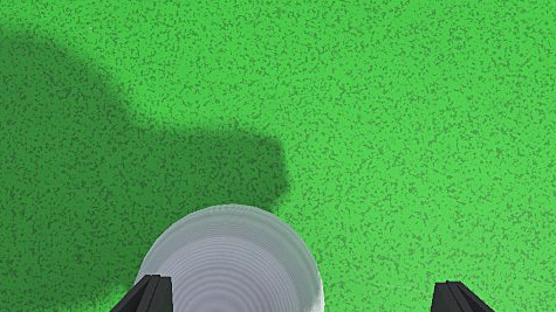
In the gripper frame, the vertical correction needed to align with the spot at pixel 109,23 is five centimetres up.
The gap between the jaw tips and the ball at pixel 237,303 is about two centimetres.
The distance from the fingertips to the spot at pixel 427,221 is nine centimetres.
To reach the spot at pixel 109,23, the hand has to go left.
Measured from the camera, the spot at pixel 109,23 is eighteen centimetres away.
